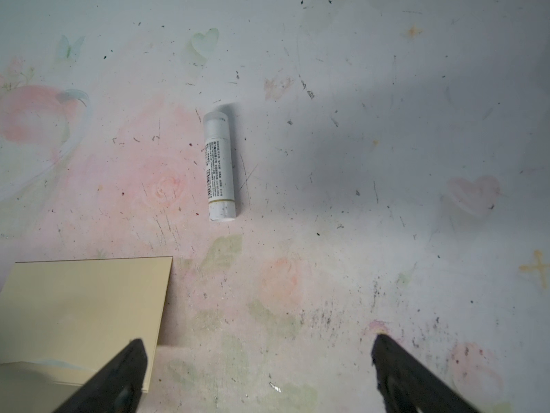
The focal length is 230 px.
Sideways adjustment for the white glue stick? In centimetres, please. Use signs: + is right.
-3.1
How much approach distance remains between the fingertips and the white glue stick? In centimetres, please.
15.0
